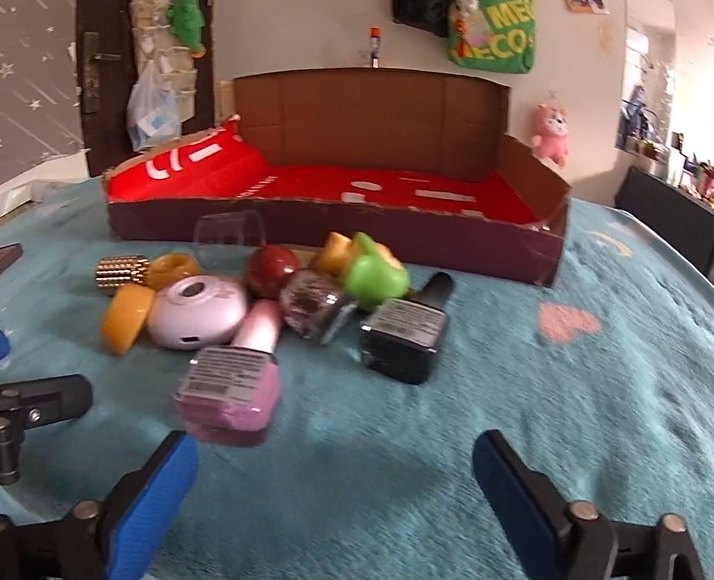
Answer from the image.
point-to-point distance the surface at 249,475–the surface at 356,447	40mm
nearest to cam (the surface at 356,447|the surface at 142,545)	The surface at 142,545
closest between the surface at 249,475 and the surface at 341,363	The surface at 249,475
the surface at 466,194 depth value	408mm
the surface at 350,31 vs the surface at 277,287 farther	The surface at 350,31
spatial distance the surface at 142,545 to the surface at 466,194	429mm
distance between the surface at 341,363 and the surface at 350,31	1494mm
